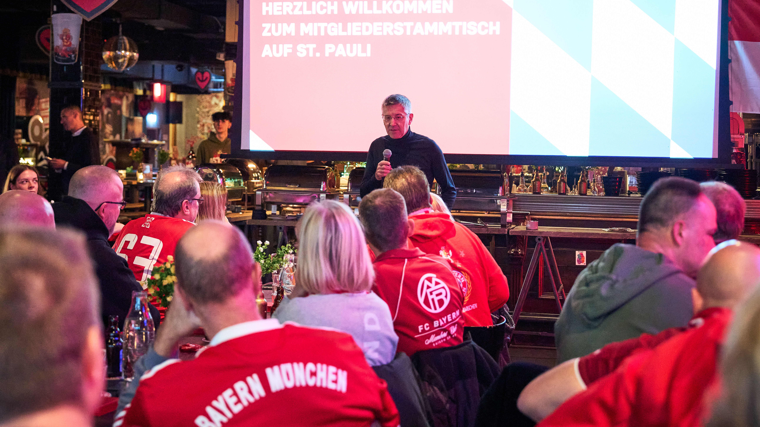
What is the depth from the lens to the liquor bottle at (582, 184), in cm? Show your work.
Opposite edges: (583, 169), (581, 195)
Actual size across the view ≈ 20.7 cm
Apparent size = sqrt((583 - 581)^2 + (195 - 169)^2) = 26 px
Focal length ≈ 680 px
Distance from the camera = focal length * actual size / apparent size = 680 * 20.7 / 26 = 541.4 cm
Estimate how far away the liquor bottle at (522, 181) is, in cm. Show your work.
Opposite edges: (523, 171), (519, 192)
Actual size across the view ≈ 17.6 cm
Apparent size = sqrt((523 - 519)^2 + (192 - 171)^2) = 21 px
Distance from the camera = focal length * actual size / apparent size = 680 * 17.6 / 21 = 569.9 cm
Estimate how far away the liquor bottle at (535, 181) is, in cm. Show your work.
Opposite edges: (536, 169), (535, 194)
Actual size across the view ≈ 20.2 cm
Apparent size = sqrt((536 - 535)^2 + (194 - 169)^2) = 25 px
Distance from the camera = focal length * actual size / apparent size = 680 * 20.2 / 25 = 549.4 cm
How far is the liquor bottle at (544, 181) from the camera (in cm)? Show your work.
Opposite edges: (544, 165), (544, 193)
Actual size across the view ≈ 22.7 cm
Apparent size = 193 - 165 = 28 px
Distance from the camera = focal length * actual size / apparent size = 680 * 22.7 / 28 = 551.3 cm
